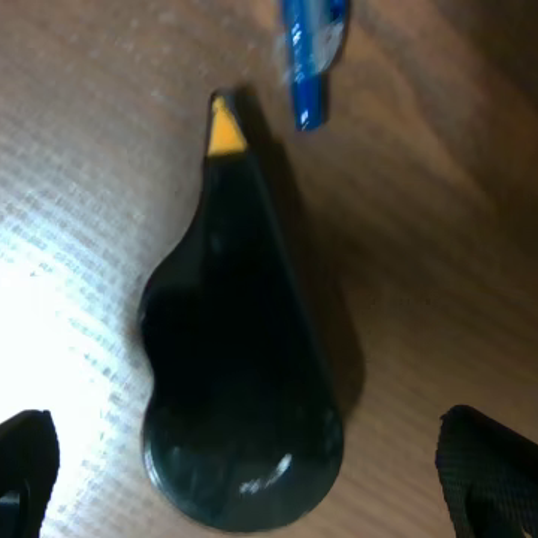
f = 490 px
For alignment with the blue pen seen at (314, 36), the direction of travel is right.
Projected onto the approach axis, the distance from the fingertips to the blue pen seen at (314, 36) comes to 4.2 cm.
